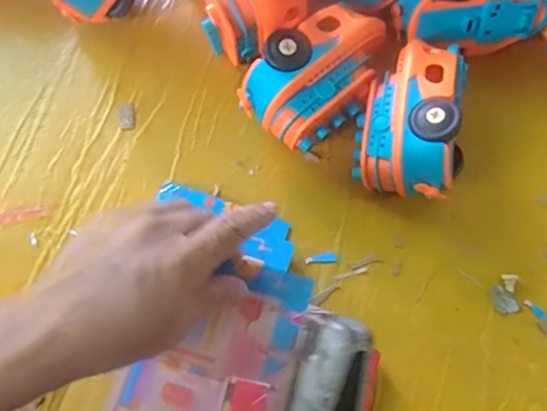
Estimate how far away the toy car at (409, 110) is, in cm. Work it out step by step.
Opposite edges: (411, 40), (411, 196)
True size ≈ 12.9 cm
Size in pixels = 196 - 40 = 156 px
Focal length ≈ 530 px
Depth = focal length * true size / size in pixels = 530 * 12.9 / 156 = 43.8 cm
